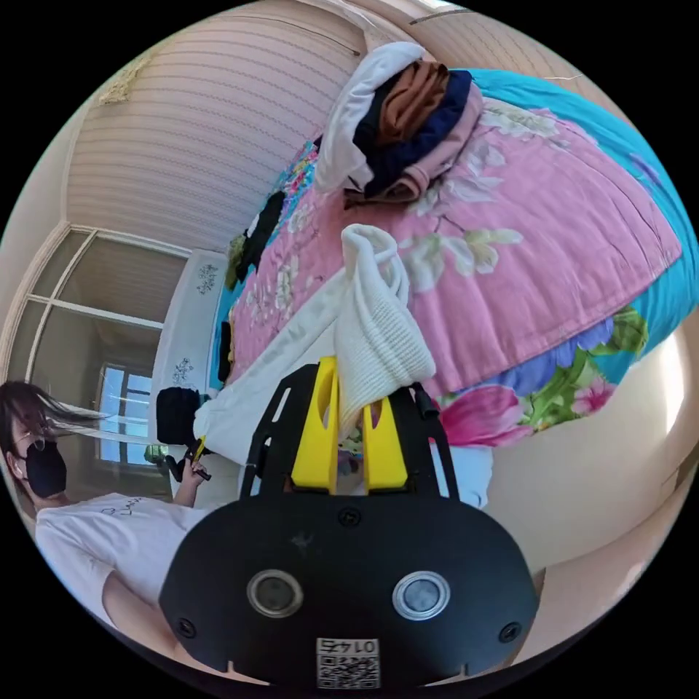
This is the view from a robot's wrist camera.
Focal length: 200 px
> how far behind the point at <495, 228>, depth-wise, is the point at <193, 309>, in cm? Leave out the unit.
174
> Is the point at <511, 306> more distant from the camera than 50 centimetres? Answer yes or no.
No
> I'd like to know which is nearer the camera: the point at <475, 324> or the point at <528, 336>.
point at <528, 336>
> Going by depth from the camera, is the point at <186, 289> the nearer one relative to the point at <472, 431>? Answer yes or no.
No
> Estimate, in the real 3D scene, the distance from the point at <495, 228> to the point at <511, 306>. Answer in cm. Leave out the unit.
13
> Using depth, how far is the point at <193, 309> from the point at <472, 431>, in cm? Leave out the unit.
279
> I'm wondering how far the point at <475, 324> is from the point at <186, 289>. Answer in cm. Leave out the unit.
291
